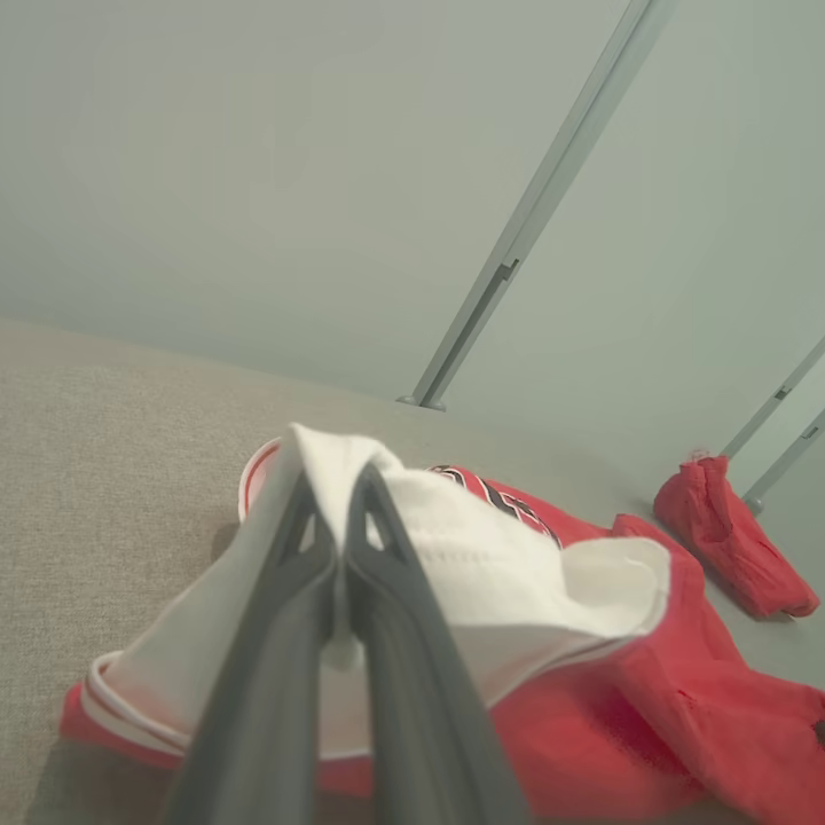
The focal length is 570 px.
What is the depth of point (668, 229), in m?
0.904
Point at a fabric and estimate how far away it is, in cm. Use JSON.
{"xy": [701, 508], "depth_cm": 52.1}
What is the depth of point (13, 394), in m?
0.295
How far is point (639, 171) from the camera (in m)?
0.818
